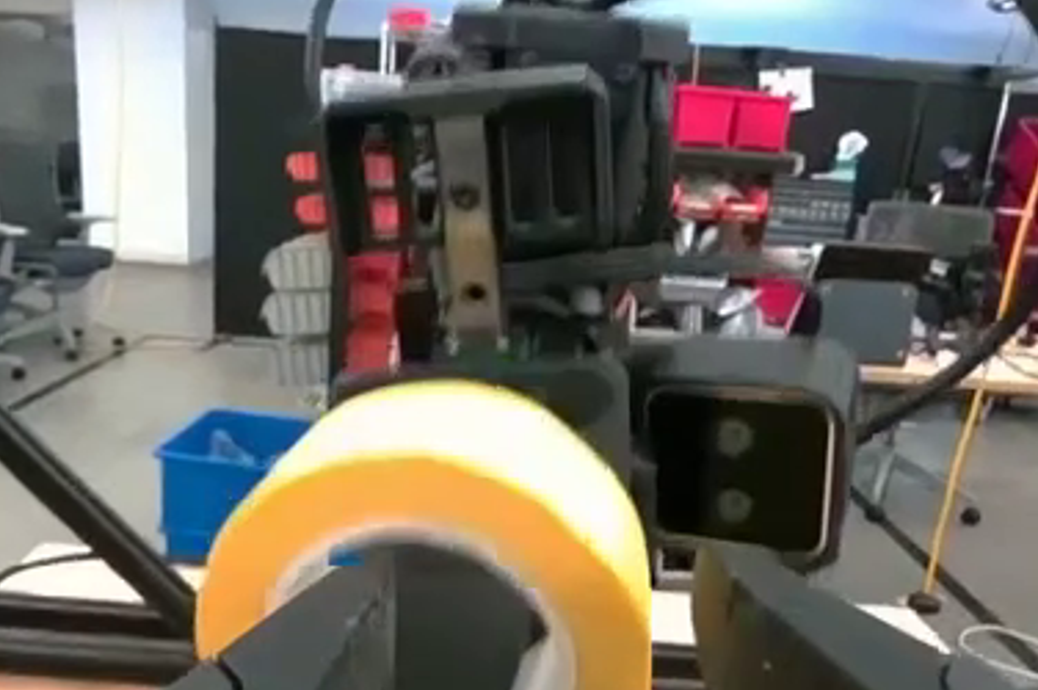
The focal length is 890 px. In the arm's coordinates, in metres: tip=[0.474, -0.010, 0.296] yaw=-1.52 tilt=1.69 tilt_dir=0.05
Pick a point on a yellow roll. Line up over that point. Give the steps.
Yellow roll: at (429, 614)
Spot straight below the gripper: (541, 578)
Gap right in the picture ≈ -0.013 m
Gap up in the picture ≈ 0.017 m, ignoring height (the point only appears below the landing spot because of the viewpoint)
Picture right, in the arm's axes = (cos(yaw), sin(yaw)) = (cos(-1.52), sin(-1.52)) = (0.051, -0.999)
Picture up, in the arm's axes = (-sin(yaw), cos(yaw)) = (0.999, 0.051)
Move = gap right × picture right + gap up × picture up = -0.013 × (0.051, -0.999) + 0.017 × (0.999, 0.051) = (0.016, 0.014) m
Target = tip + move = (0.474, -0.010) + (0.016, 0.014) = (0.490, 0.004) m
Length of the move = √(0.016² + 0.014²) = 0.021 m
Lined up already (within 0.02 m)? 0.021 ≥ 0.02, so no
